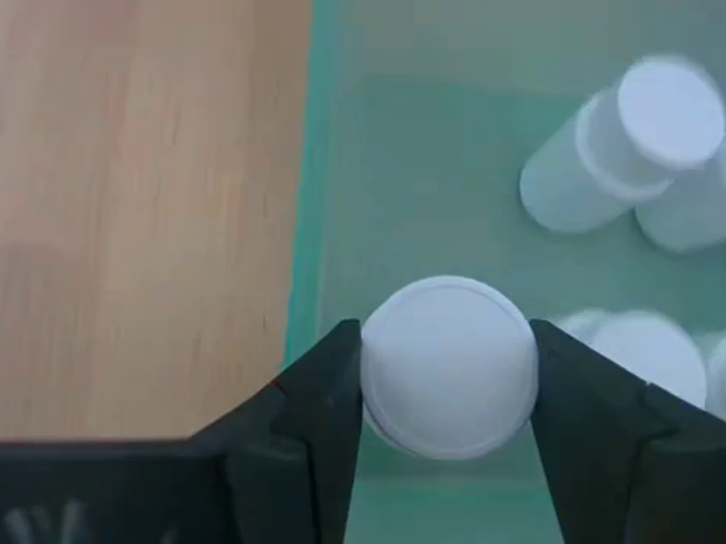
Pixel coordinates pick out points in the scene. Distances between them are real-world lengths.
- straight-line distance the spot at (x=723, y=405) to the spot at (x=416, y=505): 106 mm
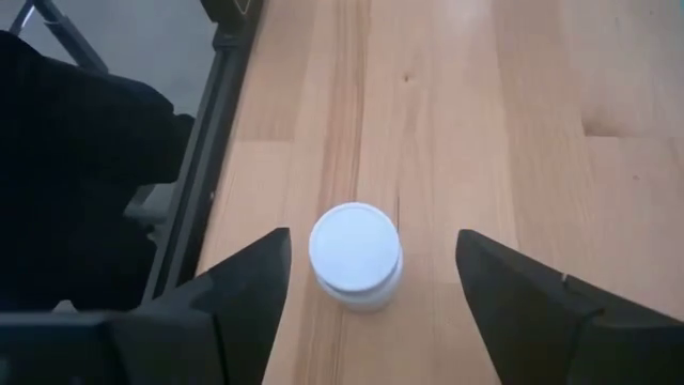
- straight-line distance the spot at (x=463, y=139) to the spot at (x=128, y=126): 487 mm
